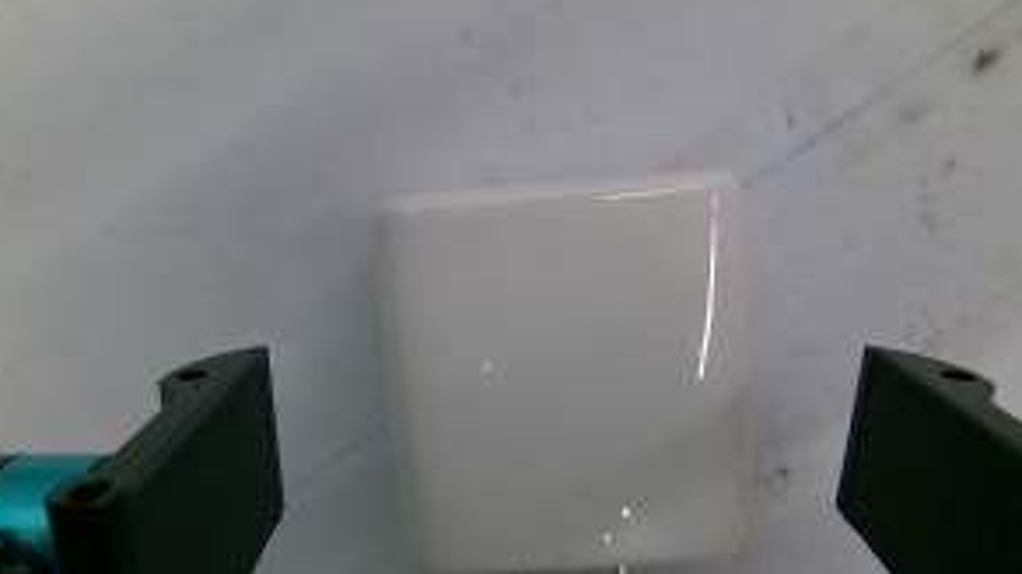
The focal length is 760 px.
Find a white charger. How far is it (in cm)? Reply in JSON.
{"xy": [561, 320], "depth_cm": 8.9}
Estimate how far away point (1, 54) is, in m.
0.12
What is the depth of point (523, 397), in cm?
9.0
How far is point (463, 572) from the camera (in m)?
0.09
